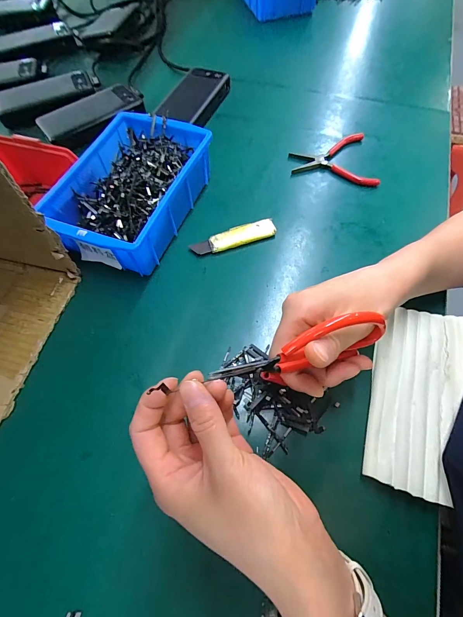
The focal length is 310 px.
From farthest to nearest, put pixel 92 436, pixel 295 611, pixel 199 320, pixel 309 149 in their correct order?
pixel 309 149 > pixel 199 320 > pixel 92 436 > pixel 295 611

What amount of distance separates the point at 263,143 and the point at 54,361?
1.348 feet

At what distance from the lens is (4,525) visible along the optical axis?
25.5cm

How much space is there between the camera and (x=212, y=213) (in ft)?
1.33

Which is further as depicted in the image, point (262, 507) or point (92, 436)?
point (92, 436)

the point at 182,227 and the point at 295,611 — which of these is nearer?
the point at 295,611

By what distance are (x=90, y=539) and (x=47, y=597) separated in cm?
4.2

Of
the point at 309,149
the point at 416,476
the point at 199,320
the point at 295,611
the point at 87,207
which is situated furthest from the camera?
the point at 309,149

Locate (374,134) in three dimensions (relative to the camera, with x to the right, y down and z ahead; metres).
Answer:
(0.217, -0.264, 0.469)

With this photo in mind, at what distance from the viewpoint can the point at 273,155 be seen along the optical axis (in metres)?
0.46

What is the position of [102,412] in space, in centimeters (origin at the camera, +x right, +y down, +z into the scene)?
(-12.3, 10.0, 29.6)

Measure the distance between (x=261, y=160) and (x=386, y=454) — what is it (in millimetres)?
400

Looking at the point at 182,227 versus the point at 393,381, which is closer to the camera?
the point at 393,381

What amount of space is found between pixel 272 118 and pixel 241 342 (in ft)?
1.26

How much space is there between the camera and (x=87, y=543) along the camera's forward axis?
0.25 meters

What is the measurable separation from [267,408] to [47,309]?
0.864ft

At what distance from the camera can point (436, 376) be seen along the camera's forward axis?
0.29 m

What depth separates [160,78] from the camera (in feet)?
1.88

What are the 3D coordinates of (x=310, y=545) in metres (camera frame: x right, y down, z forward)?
(0.041, 0.124, 0.162)

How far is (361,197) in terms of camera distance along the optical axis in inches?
16.26

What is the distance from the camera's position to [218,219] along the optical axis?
40.0 centimetres

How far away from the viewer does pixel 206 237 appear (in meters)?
0.39

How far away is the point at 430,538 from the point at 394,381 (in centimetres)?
12.0
